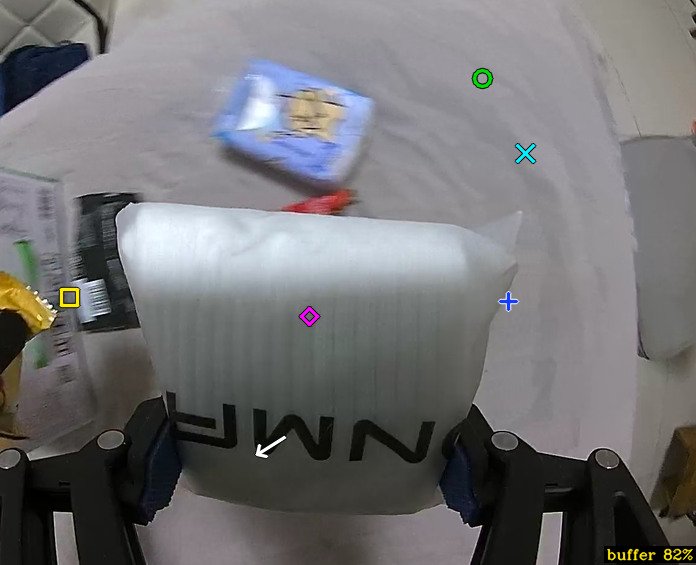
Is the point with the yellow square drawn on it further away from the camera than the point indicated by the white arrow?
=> Yes.
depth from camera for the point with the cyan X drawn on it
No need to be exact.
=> 0.23 m.
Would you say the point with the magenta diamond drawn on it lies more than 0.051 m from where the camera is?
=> Yes.
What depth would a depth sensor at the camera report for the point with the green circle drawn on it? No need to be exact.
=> 0.23 m.
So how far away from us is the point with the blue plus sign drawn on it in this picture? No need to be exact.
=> 0.24 m.
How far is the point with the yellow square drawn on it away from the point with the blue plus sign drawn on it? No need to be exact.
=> 0.37 m.
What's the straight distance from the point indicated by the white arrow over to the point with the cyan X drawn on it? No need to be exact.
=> 0.25 m.
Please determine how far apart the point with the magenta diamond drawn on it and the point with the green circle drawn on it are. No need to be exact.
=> 0.25 m.
